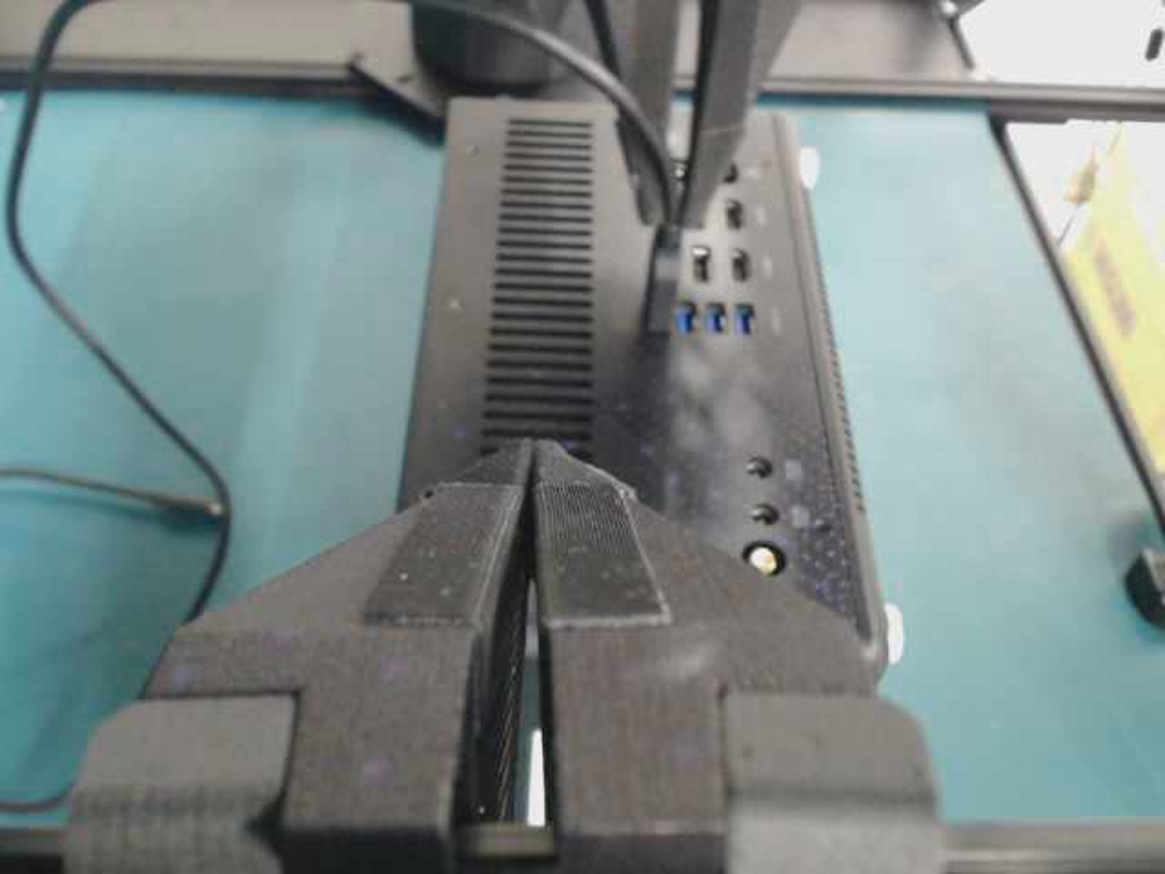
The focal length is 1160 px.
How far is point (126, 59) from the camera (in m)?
0.730
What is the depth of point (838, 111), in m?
0.759
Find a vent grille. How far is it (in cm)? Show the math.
Location: (539, 363)
Edges: (492, 289), (592, 289)
Size in pixels = 592 − 492 = 100 px
Physical size ≈ 3.0 cm
Distance = focal length × physical size ÷ size in pixels = 1160 × 3.0 ÷ 100 = 34.8 cm
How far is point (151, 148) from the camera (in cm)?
69.5
